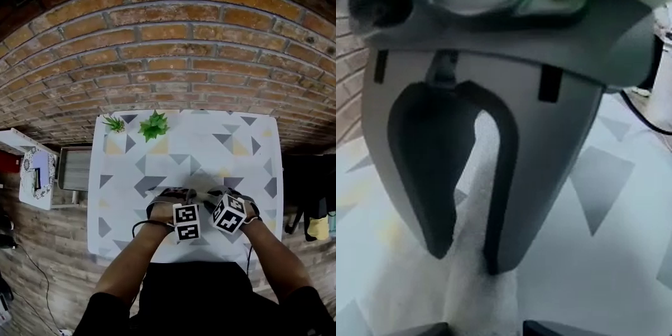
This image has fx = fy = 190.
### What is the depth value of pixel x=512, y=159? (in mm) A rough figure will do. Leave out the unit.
86

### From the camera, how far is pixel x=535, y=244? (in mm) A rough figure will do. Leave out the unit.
141

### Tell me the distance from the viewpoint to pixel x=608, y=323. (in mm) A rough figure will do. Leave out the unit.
89

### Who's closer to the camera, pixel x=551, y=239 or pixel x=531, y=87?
pixel x=531, y=87

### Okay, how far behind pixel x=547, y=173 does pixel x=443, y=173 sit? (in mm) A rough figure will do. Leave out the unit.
38

